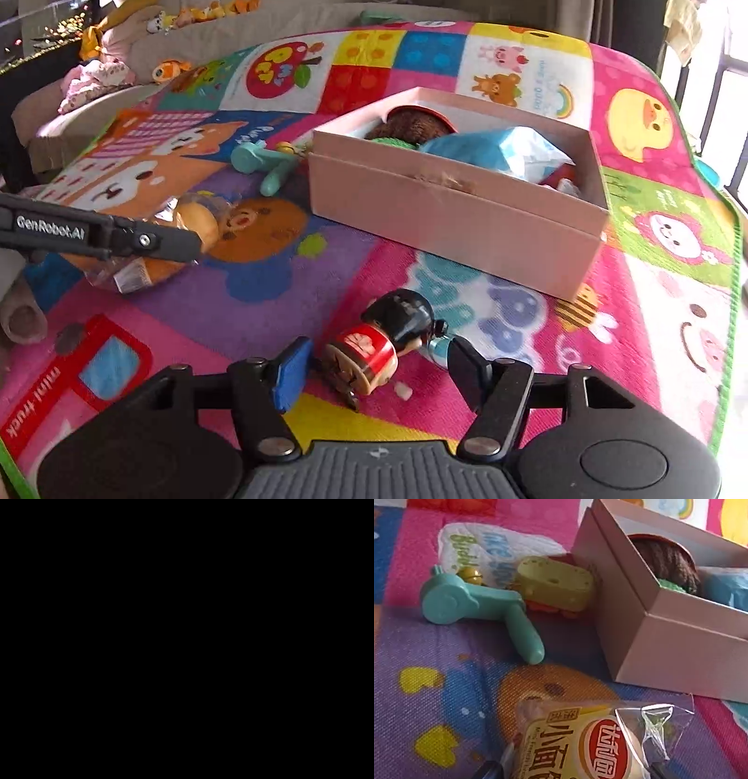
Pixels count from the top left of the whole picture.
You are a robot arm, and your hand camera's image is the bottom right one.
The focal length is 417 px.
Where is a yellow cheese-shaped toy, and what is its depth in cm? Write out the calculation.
Position in the image: (555, 581)
Opposite edges: (513, 578), (595, 593)
Size in pixels = √((595 − 513)² + (593 − 578)²) = 83 px
Actual size ≈ 5.8 cm
Distance = focal length × actual size ÷ size in pixels = 417 × 5.8 ÷ 83 = 29.1 cm
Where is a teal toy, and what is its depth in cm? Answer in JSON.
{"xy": [472, 606], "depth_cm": 24.4}
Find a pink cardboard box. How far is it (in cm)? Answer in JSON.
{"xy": [710, 645], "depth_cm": 24.7}
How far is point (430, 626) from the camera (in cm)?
24.0
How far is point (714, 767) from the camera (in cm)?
22.6
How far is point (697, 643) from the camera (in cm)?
24.4
